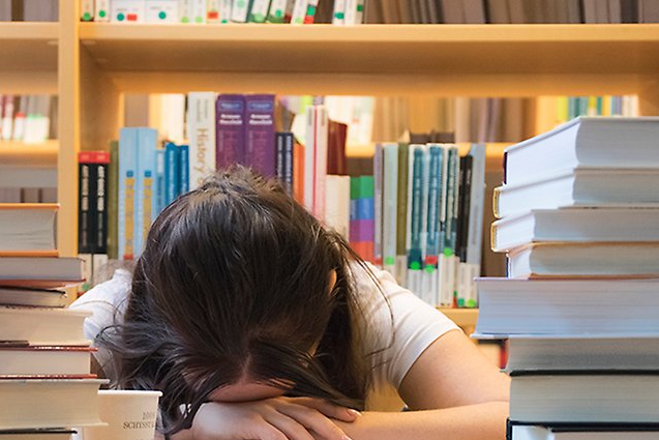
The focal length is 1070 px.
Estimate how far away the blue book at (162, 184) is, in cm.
216.4
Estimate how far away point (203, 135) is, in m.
2.146
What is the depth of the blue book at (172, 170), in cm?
216.4
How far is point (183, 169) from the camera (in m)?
2.160
